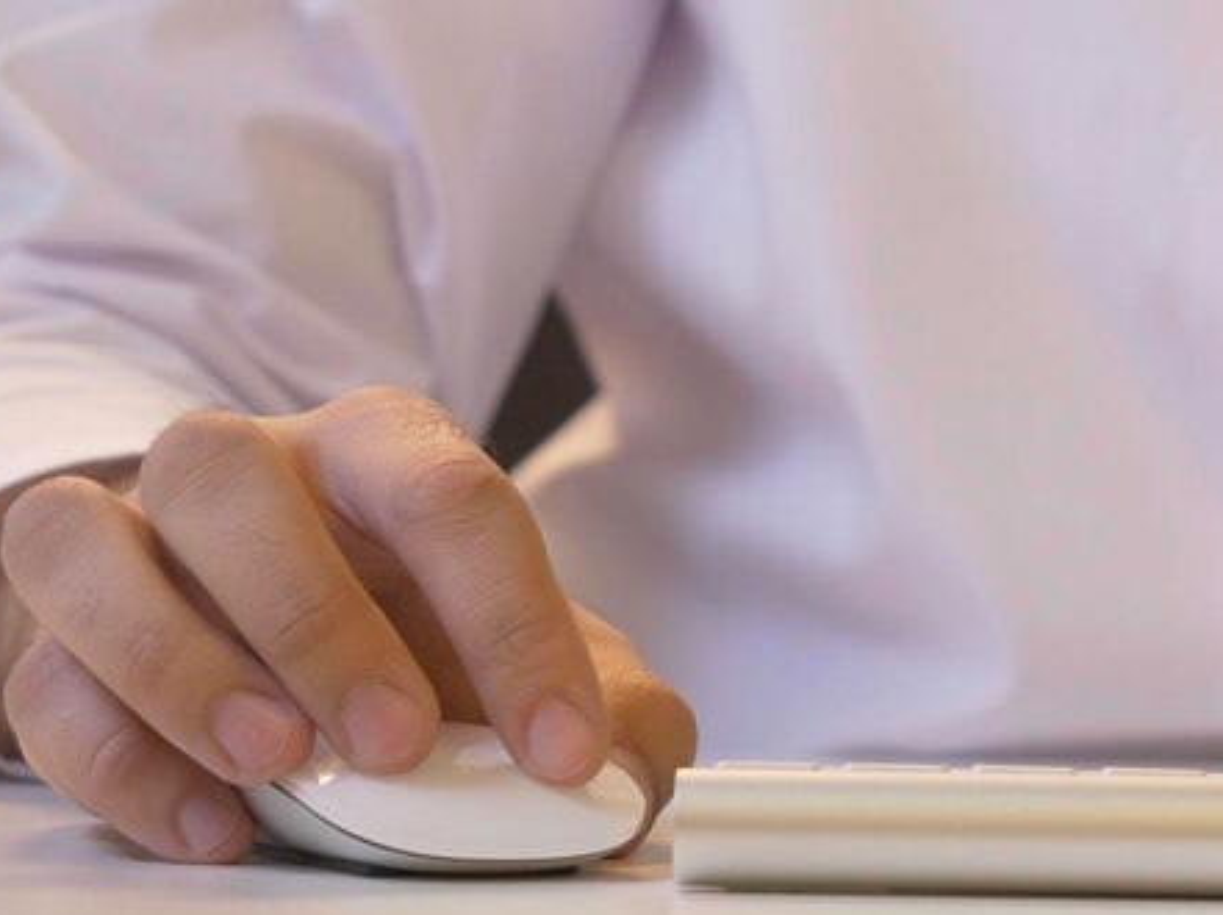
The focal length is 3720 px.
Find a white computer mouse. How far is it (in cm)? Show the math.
Pixel: (447, 811)
Opposite edges: (248, 808), (644, 816)
Size in pixels = √((644 - 248)² + (816 - 808)²) = 396 px
True size ≈ 6.8 cm
Depth = focal length × true size / size in pixels = 3720 × 6.8 / 396 = 63.9 cm
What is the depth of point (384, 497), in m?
0.672
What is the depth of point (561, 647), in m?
0.660
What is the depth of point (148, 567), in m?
0.672
